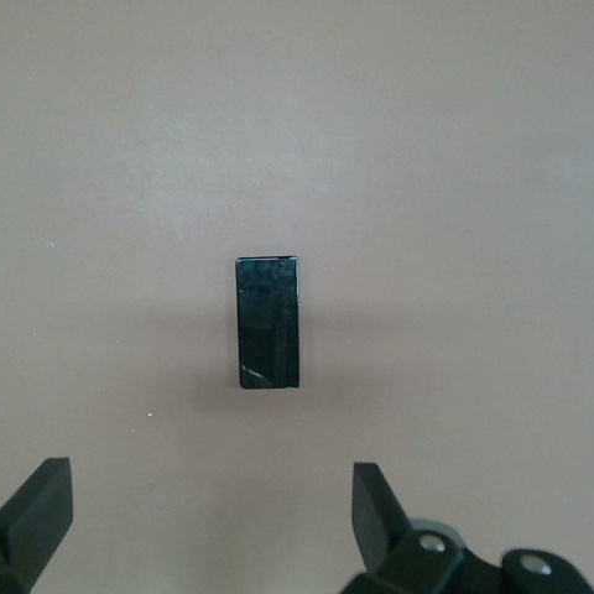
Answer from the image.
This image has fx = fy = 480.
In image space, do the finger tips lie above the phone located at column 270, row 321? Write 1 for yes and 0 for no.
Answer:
0.
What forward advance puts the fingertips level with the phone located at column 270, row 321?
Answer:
398 millimetres.
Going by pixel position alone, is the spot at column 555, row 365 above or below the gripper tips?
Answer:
Above.
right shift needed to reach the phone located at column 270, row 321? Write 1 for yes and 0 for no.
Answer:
1
